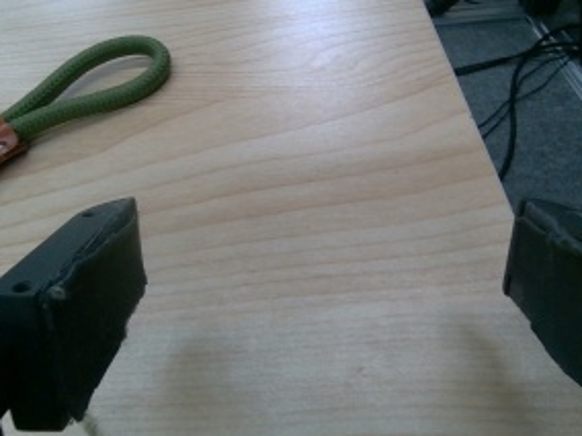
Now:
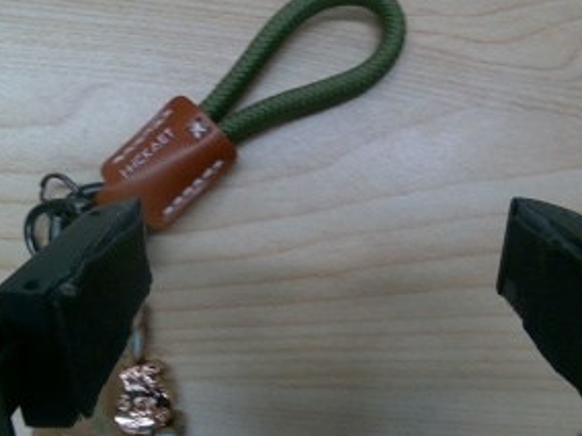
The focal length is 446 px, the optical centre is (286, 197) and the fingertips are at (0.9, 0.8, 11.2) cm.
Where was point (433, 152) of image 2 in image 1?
[195, 130]
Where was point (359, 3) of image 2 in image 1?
[136, 50]
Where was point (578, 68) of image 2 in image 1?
[315, 65]
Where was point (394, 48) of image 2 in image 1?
[160, 68]
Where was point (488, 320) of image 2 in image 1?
[247, 246]
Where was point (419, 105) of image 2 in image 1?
[185, 103]
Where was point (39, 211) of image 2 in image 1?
out of view
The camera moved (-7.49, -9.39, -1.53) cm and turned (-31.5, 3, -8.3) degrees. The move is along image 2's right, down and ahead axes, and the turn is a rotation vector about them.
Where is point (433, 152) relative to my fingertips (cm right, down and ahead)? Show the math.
Same point in image 1: (195, 130)
Lens distortion: small
Corrected for the turn = (195, 130) rotated by (31.5, -3, 8.3) degrees = (174, -202)
Disparity in y = -202 - 152 = -354 px
Pixels from centre = -202 - 197 = -399 px
Depth = (focal length * move down - pixels from centre * move ahead) / disparity = (446 * (-9.39) - (-399) * (-1.53)) / (-354) = (-4187.94 - 610.47) / (-354) = -4798.41 / (-354) = 13.6 cm
Right of the camera = (x - centre x) * depth / focal length = (433 - 286) * 13.6 / 446 = 4.5 cm
Down from the camera = (y - centre y) * depth / focal length = (152 - 197) * 13.6 / 446 = -1.4 cm
Offset = (right, down, depth) - fingertips = (4.5, -1.4, 13.6) - (0.9, 0.8, 11.2) = (3.6, -2.2, 2.4) cm
Between the fingers? no
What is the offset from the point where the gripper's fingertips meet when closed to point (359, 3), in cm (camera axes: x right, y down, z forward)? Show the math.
Same point in image 1: (136, 50)
Lens distortion: small
Corrected for the turn = (136, 50) rotated by (31.5, -3, 8.3) degrees = (85, -380)
Disparity in y = -380 - 3 = -383 px
Pixels from centre = -380 - 197 = -577 px
Depth = (focal length * move down - pixels from centre * move ahead) / disparity = (446 * (-9.39) - (-577) * (-1.53)) / (-383) = (-4187.94 - 882.81) / (-383) = -5070.75 / (-383) = 13.2 cm
Right of the camera = (x - centre x) * depth / focal length = (359 - 286) * 13.2 / 446 = 2.2 cm
Down from the camera = (y - centre y) * depth / focal length = (3 - 197) * 13.2 / 446 = -5.7 cm
Offset = (right, down, depth) - fingertips = (2.2, -5.7, 13.2) - (0.9, 0.8, 11.2) = (1.3, -6.5, 2.0) cm
Between the fingers? no
